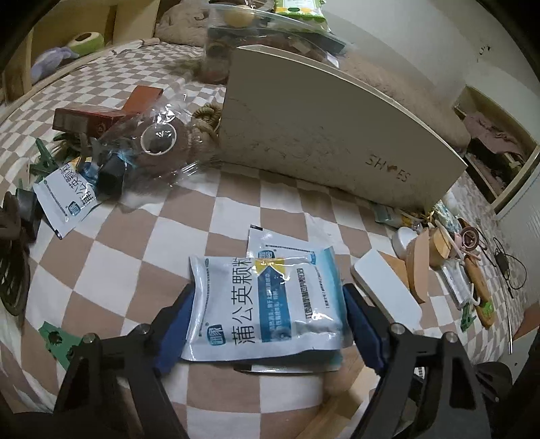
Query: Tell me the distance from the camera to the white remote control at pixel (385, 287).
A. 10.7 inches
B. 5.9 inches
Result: B
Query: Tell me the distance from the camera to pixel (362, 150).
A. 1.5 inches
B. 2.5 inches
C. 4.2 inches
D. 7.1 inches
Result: D
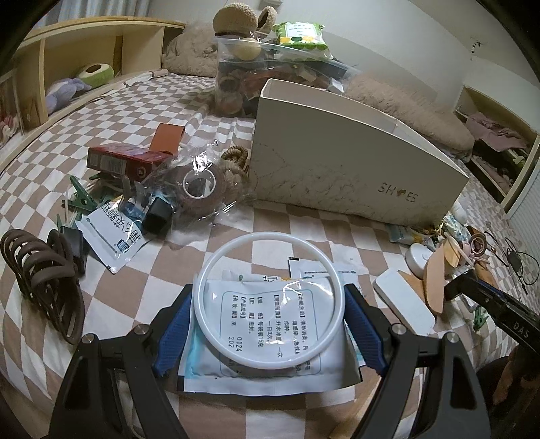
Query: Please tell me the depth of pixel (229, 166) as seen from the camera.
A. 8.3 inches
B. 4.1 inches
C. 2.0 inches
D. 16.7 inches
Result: A
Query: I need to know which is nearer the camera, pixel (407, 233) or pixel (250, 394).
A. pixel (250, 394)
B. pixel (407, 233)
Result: A
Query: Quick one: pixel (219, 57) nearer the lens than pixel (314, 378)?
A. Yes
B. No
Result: B
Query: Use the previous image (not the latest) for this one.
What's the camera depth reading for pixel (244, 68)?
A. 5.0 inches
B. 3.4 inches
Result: A
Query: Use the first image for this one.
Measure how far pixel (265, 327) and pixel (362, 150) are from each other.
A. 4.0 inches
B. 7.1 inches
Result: B
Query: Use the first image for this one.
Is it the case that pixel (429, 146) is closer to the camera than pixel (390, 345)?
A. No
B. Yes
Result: A
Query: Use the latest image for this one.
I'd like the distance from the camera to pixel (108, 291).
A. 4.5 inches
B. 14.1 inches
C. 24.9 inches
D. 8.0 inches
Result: A
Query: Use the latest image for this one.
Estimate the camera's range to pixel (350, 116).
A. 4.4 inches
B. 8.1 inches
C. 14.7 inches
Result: C
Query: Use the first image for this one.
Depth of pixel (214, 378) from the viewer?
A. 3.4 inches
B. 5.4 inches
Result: A
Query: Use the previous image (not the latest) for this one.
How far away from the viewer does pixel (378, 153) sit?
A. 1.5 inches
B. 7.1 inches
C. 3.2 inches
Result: B
